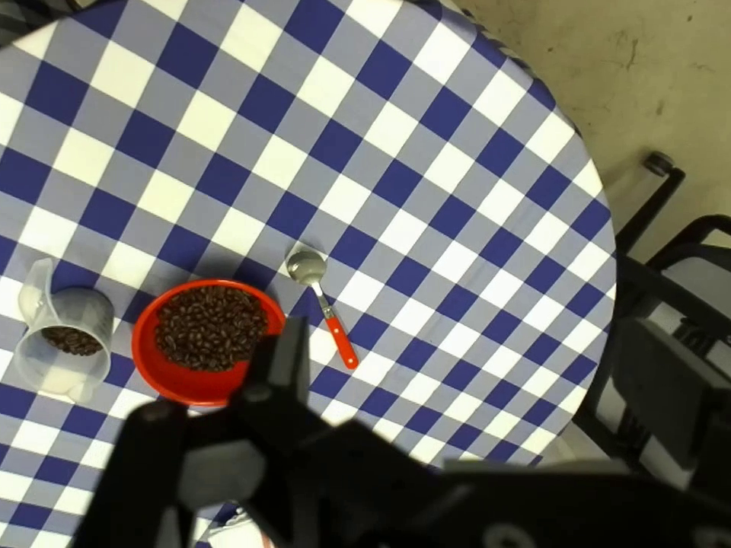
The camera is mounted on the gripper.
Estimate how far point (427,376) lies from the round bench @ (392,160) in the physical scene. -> It's about 30.1 centimeters.
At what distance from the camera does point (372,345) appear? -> Estimated at 69.4 centimeters.
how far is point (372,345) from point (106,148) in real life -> About 37.0 centimeters, straight-line.
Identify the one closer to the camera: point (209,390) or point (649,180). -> It's point (209,390).
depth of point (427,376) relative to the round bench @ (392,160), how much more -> by 15.2 centimeters
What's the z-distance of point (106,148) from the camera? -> Its depth is about 51.8 centimeters.
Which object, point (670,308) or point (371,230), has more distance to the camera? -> Point (670,308) lies farther out.
